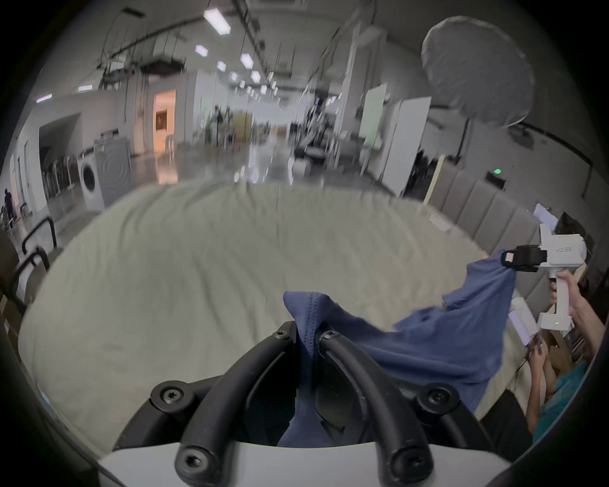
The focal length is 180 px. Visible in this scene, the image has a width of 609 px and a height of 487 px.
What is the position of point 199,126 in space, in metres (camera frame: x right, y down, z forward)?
(-3.731, -4.189, 4.779)

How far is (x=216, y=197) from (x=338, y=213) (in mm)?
524

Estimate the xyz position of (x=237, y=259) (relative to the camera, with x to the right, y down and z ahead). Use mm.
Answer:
(-165, 37, 422)

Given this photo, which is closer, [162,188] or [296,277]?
[296,277]

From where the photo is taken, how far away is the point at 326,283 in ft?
1.352

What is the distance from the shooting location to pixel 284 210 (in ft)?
2.220

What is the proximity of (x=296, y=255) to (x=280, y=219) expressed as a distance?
0.629 feet

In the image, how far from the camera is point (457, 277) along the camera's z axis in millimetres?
519

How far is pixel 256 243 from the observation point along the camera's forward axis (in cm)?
48.4

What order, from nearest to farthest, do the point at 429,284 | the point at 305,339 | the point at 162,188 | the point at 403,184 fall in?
the point at 305,339, the point at 429,284, the point at 162,188, the point at 403,184

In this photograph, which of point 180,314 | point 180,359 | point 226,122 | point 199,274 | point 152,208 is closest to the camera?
point 180,359

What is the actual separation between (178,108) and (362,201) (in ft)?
24.136

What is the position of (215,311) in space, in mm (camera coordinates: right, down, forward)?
(-167, 126, 299)

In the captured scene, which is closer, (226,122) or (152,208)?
(152,208)

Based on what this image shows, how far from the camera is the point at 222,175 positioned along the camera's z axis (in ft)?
8.350

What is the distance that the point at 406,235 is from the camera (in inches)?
27.71

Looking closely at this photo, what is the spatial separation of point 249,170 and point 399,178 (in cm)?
265.1

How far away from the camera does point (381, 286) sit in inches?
17.04

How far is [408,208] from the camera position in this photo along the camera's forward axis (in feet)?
3.371

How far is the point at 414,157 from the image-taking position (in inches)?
90.87

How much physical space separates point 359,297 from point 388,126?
4.147m

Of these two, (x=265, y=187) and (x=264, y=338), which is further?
(x=265, y=187)

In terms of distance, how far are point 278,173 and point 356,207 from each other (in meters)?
2.477
